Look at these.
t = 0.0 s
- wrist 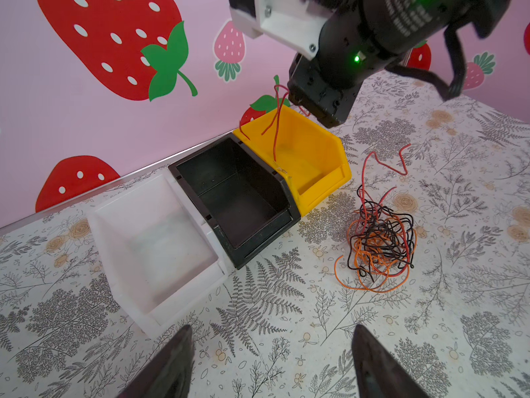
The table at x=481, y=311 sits 26.7 cm from the camera.
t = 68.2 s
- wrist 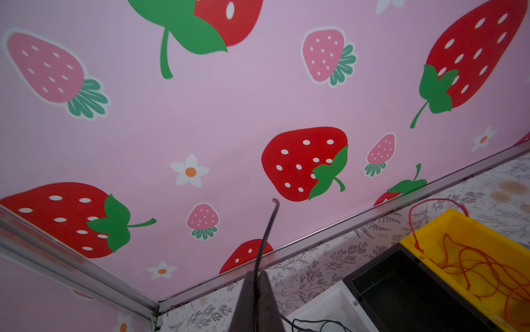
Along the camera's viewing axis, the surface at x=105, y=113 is 25.1 cm out.
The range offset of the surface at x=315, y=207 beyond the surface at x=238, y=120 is 14.9 cm.
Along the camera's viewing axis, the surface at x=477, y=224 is 30.9 cm out.
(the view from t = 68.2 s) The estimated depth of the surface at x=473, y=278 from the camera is 31.7 cm.
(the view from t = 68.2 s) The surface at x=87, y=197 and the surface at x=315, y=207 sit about 44.5 cm from each other.
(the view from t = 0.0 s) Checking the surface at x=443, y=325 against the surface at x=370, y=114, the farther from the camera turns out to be the surface at x=370, y=114.
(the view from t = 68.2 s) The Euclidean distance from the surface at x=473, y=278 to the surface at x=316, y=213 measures 27.5 cm.
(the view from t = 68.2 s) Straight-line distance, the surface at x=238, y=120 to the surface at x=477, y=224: 42.7 cm.
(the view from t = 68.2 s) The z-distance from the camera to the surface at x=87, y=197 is 30.6 cm.
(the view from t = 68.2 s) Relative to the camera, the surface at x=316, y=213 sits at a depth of 46.1 cm.
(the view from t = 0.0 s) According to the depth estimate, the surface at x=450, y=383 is 22.9 cm from the camera.
